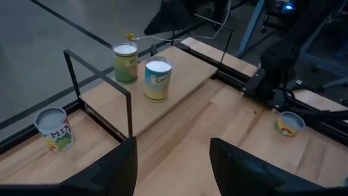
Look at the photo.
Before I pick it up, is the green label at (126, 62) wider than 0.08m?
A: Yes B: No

B

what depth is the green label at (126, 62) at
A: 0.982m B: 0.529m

B

